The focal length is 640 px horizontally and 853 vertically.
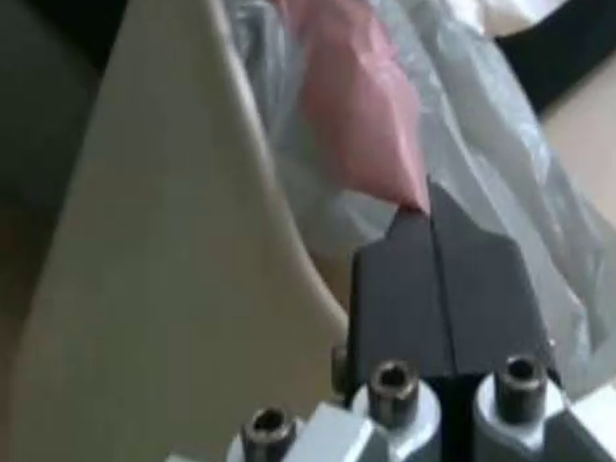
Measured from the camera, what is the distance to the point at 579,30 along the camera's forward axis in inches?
32.26

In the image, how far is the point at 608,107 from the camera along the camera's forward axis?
82.5cm

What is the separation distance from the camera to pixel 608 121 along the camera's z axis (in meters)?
0.82

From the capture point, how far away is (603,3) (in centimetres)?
80.8

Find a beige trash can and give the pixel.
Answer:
(157, 252)

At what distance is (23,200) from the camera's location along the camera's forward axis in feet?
2.63

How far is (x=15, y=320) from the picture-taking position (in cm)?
72.5

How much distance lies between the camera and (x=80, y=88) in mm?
714

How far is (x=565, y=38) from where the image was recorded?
82.4 cm
